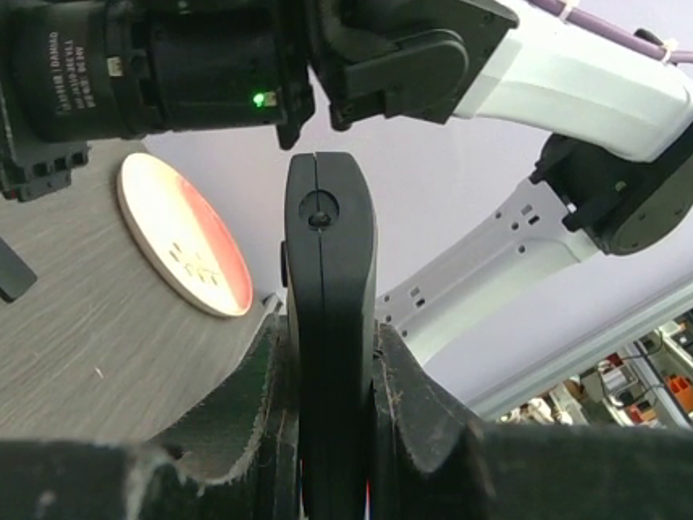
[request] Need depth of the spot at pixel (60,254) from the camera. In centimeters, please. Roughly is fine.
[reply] about 49cm
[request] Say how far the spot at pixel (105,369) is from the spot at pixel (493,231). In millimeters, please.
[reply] about 299mm
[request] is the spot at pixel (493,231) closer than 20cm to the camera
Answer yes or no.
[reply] no
